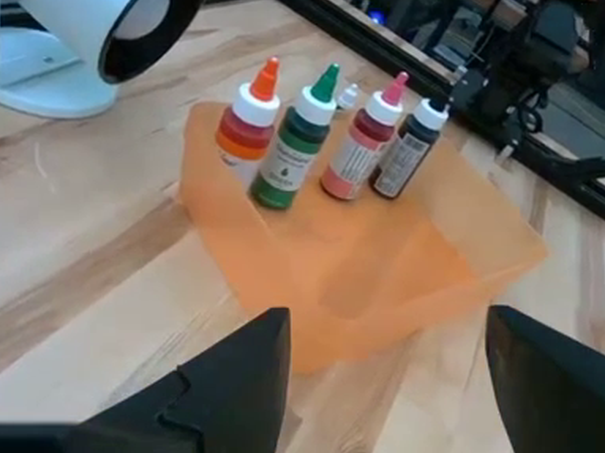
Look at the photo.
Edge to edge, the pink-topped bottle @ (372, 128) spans 3 cm.
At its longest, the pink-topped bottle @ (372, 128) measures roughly 12 cm.
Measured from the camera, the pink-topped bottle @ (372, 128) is 41 cm away.
